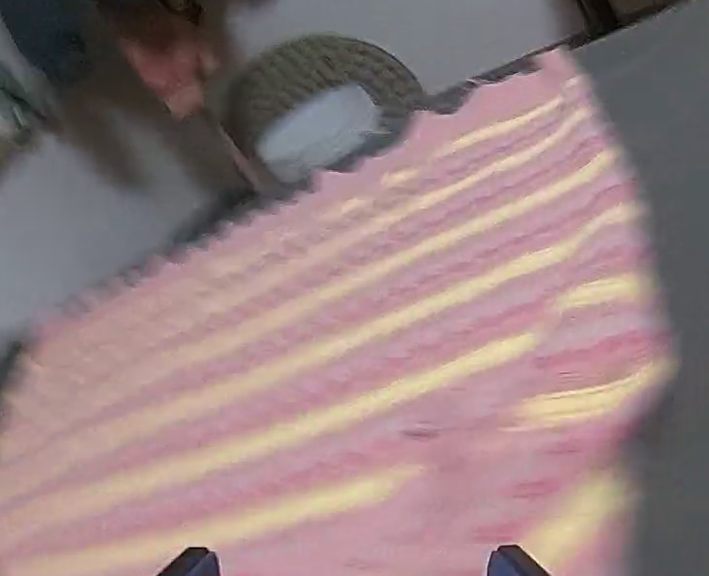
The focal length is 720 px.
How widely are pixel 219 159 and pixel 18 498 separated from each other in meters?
1.428

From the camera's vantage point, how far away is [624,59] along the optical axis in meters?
0.422

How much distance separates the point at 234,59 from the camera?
1.681 metres

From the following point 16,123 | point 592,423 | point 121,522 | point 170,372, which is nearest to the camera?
point 592,423

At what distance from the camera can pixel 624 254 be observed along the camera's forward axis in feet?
0.939

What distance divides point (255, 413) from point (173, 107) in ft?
3.693

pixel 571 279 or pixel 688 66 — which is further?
pixel 688 66

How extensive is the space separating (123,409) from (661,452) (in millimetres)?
345

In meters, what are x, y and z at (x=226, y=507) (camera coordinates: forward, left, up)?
(0.321, 0.060, -0.101)

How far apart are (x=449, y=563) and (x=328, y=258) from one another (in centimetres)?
24.4

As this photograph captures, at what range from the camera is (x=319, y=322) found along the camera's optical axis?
1.280ft

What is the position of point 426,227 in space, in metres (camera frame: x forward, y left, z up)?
(0.399, -0.040, 0.034)

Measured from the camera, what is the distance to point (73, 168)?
4.604 ft

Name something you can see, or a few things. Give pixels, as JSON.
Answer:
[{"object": "woven basket", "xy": [323, 93]}]

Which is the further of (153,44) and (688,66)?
(153,44)

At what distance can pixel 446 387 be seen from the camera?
29.7 centimetres

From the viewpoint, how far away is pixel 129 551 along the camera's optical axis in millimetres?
336

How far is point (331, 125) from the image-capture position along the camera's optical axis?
1.401m
